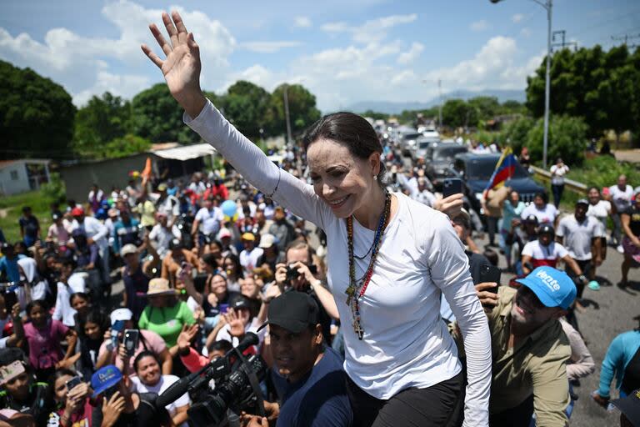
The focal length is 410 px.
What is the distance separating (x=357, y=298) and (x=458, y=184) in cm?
100

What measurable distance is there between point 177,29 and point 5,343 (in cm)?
509

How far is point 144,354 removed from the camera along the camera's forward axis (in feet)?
11.7

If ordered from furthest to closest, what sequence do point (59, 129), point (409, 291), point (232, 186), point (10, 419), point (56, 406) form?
point (59, 129)
point (232, 186)
point (56, 406)
point (10, 419)
point (409, 291)

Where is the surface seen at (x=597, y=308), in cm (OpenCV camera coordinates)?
(422, 144, 632)

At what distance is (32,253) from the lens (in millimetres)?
8102

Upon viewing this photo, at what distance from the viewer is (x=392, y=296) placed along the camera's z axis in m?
1.49

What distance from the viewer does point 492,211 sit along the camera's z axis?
891 centimetres

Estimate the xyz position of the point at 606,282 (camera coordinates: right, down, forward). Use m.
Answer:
(5.04, 1.21, 7.31)

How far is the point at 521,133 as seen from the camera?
22781 mm

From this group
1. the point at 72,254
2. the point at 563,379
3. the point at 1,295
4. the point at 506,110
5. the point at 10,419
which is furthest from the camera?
the point at 506,110

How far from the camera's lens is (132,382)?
3.50 metres

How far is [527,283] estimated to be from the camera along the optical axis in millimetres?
2205

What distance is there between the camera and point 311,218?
1802 mm

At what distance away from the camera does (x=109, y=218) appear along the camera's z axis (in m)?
9.16

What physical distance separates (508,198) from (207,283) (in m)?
6.07

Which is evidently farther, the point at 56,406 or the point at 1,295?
the point at 1,295

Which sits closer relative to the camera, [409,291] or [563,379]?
[409,291]

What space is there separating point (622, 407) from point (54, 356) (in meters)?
5.48

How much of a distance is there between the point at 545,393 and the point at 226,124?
186cm

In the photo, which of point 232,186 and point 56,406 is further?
point 232,186

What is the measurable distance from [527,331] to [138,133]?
60081mm

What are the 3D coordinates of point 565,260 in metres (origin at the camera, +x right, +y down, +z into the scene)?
(3.33, 0.64, 5.64)
